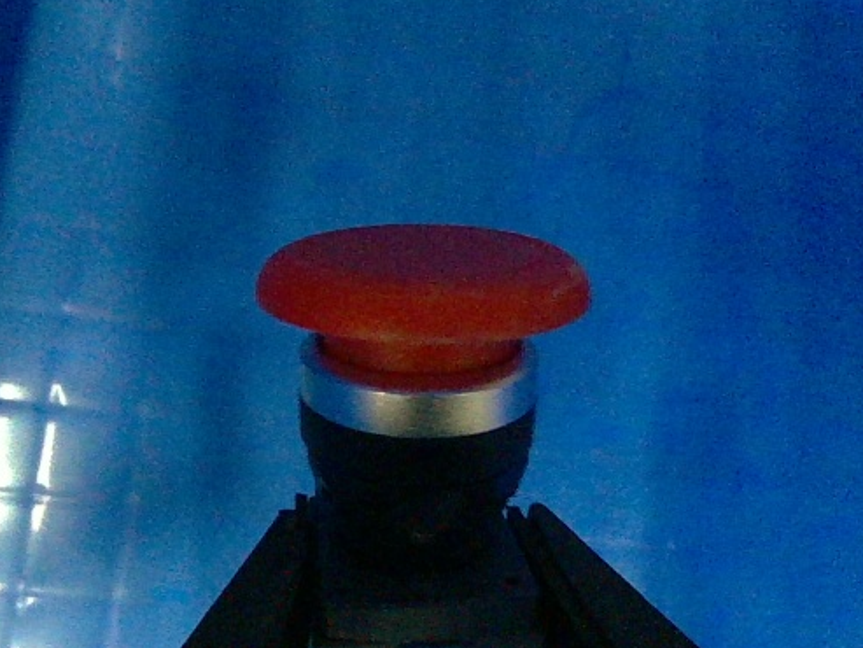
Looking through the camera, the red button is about 7.0 centimetres away.
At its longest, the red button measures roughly 3.7 centimetres.
